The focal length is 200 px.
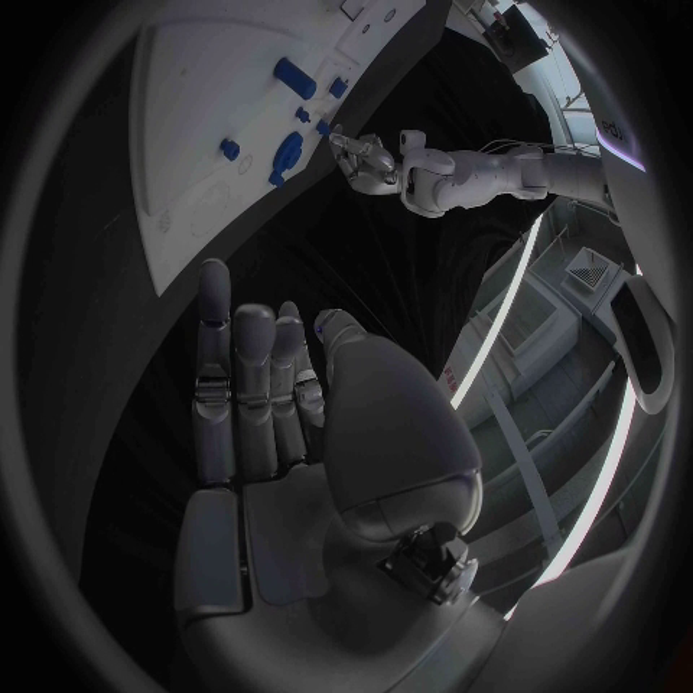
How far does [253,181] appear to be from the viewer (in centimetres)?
23.2

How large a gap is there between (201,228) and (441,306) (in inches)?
55.40

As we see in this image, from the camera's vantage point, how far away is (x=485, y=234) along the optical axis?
1.110m

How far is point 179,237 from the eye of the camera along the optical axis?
0.498 feet

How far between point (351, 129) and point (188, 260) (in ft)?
2.033

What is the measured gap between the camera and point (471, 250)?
1.162 metres

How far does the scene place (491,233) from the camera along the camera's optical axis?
110.1 cm

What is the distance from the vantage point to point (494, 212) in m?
1.019

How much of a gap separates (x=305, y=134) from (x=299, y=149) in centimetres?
4.7

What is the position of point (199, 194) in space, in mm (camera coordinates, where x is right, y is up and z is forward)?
(-140, 121, 142)

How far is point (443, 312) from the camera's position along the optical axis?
131.2cm

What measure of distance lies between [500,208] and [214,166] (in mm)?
1681

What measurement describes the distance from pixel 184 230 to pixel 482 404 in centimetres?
249.6

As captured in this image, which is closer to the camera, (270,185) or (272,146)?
(272,146)

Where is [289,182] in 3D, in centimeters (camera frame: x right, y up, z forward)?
(-12.2, 30.8, 39.0)

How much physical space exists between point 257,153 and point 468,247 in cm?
143.5

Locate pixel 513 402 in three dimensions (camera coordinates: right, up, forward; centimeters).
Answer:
(175.9, -46.2, 150.3)

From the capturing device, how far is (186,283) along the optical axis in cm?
24.0

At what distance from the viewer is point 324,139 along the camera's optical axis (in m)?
0.368
